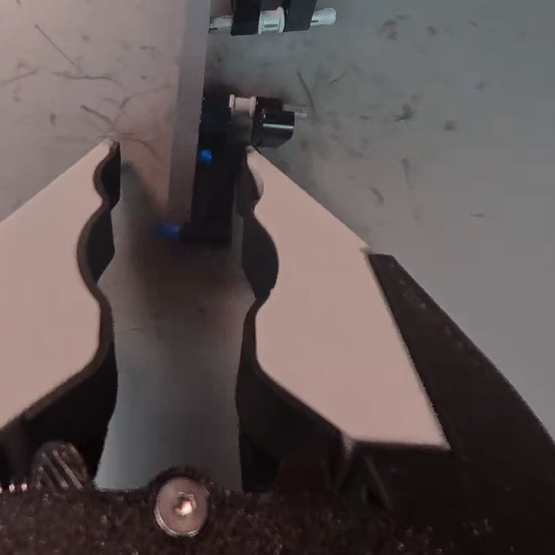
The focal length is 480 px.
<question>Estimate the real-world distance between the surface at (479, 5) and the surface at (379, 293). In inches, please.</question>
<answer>4.9</answer>
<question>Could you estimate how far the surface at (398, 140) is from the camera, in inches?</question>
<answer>6.3</answer>
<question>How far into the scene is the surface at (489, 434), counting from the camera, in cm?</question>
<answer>7.5</answer>
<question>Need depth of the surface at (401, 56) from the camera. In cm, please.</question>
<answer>15.7</answer>
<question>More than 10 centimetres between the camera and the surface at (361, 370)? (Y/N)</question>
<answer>N</answer>
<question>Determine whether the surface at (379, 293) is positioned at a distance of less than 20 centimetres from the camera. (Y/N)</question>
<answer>Y</answer>
